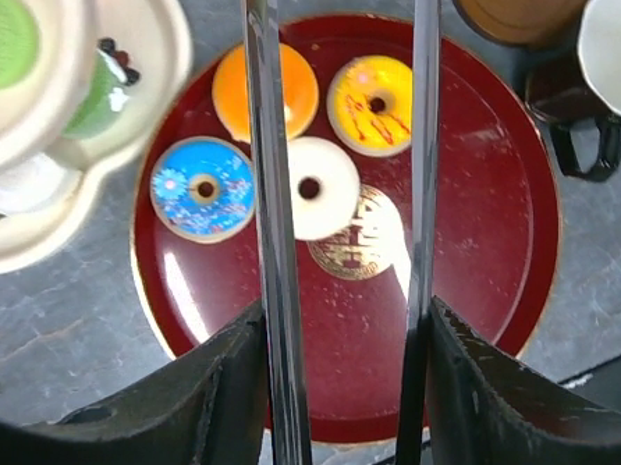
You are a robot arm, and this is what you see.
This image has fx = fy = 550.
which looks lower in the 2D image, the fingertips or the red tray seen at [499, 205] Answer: the fingertips
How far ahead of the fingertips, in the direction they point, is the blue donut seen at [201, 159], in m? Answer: 0.187
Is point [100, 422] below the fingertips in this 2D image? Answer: yes
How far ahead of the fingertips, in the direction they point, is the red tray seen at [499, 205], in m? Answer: 0.208
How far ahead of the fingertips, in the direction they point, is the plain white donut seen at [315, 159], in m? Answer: 0.197
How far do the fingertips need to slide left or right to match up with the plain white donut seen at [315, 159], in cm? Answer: 2.3 left
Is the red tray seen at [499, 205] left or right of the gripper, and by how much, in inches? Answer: 4.5 right
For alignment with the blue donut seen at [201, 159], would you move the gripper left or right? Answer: left
